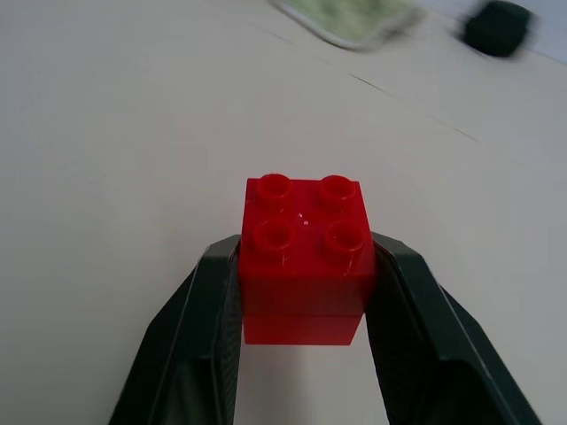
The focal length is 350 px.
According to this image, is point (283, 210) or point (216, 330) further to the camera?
point (283, 210)

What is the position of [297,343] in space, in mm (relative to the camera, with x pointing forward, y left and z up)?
(96, -5, -37)

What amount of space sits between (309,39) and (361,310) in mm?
348

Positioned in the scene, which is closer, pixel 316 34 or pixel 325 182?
pixel 325 182

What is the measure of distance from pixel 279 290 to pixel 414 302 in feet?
0.094

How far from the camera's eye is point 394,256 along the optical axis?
2.85 inches

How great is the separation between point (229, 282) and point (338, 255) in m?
0.024

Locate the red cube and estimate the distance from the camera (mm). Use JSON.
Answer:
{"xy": [304, 254], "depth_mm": 77}

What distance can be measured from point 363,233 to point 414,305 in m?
0.019

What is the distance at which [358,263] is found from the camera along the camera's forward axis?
76mm

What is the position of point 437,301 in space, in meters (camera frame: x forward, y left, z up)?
(0.062, -0.028, -0.016)

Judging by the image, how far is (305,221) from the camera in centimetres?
8.4

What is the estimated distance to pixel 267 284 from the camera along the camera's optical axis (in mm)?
76

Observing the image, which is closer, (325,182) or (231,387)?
(231,387)

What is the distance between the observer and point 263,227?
77 millimetres

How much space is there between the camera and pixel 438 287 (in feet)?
0.214

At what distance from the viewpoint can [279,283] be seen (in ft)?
0.248

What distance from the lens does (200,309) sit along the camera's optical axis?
62 mm
